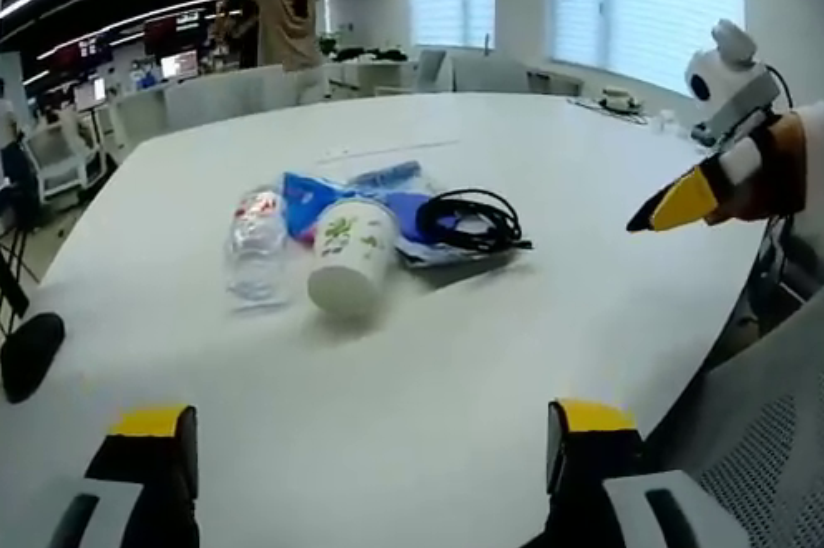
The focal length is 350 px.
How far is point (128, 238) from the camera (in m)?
0.397
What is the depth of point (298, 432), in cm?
18.9
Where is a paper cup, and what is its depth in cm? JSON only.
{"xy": [356, 231], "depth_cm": 26.5}
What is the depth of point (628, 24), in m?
1.566
